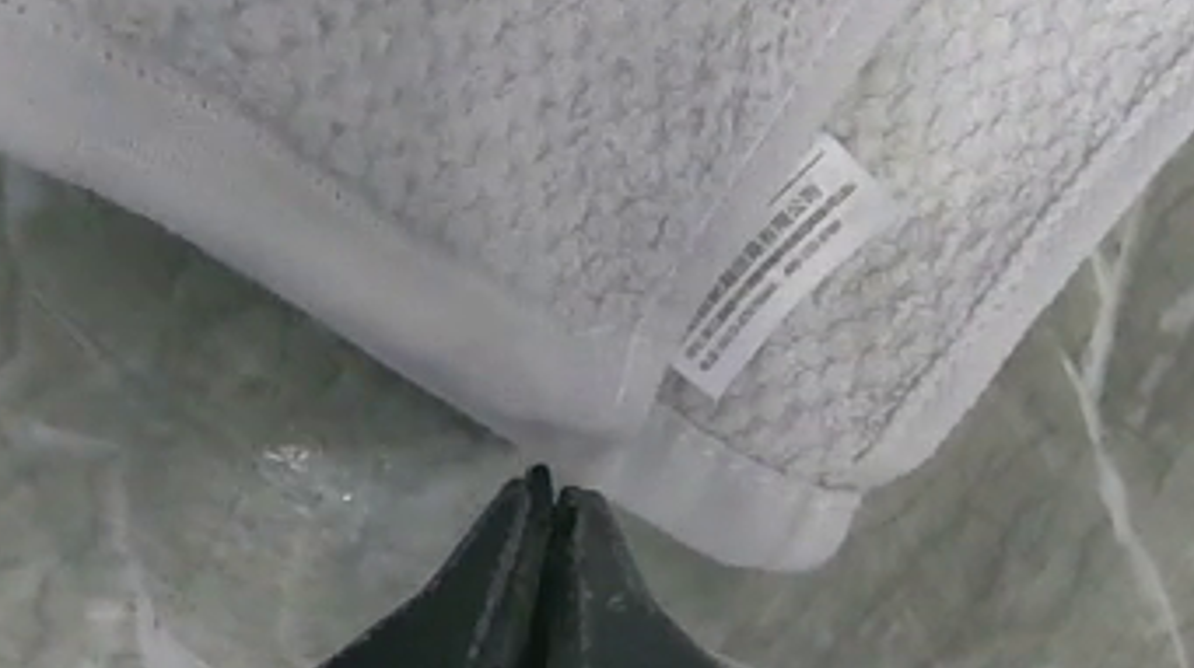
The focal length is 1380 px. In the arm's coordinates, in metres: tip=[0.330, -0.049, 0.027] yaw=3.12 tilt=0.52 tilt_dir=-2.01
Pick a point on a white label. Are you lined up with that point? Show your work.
White label: pixel (831, 208)
Spot straight below the gripper: (543, 481)
Offset right in the picture ≈ 0.032 m
Offset up in the picture ≈ 0.031 m
Picture right, in the arm's axes = (cos(yaw), sin(yaw)) = (cos(3.12), sin(3.12)) = (-1.000, 0.022)
Picture up, in the arm's axes = (-sin(yaw), cos(yaw)) = (-0.022, -1.000)
Move = offset right × picture right + offset up × picture up = 0.032 × (-1.000, 0.022) + 0.031 × (-0.022, -1.000) = (-0.033, -0.030) m
Target = tip + move = (0.330, -0.049) + (-0.033, -0.030) = (0.297, -0.079) m
Length of the move = √((-0.033)² + (-0.030)²) = 0.045 m
Lined up (within 0.02 m)? 0.045 ≥ 0.02, so no
